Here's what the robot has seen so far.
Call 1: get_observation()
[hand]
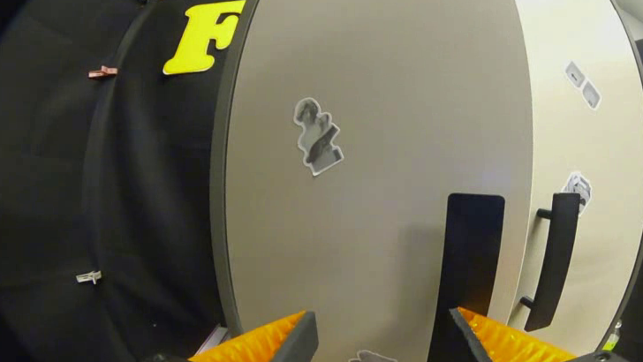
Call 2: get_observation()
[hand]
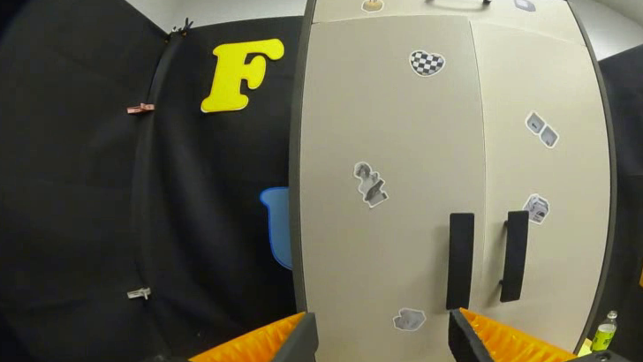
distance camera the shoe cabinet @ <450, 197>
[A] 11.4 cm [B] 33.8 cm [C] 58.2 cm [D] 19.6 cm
[B]
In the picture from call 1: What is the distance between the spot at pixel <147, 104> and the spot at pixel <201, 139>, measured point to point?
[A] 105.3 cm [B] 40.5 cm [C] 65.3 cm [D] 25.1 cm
[D]
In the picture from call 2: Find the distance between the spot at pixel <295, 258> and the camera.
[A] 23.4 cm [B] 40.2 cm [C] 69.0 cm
[B]
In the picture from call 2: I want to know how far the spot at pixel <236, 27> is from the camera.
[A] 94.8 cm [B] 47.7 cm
[A]
